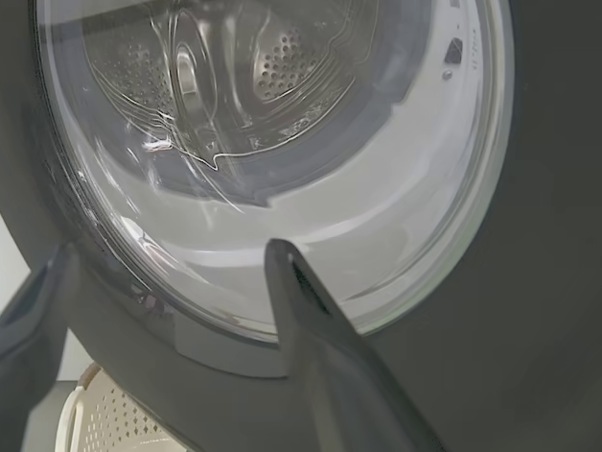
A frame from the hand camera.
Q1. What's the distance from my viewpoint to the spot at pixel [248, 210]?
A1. 507 millimeters

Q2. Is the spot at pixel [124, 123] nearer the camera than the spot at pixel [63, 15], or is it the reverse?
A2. the spot at pixel [63, 15]

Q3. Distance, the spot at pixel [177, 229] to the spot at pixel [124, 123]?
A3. 126 millimeters

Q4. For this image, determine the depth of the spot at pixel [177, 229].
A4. 487 millimeters

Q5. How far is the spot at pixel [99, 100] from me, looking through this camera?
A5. 403 millimeters

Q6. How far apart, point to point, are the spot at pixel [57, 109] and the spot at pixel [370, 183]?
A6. 321 millimeters

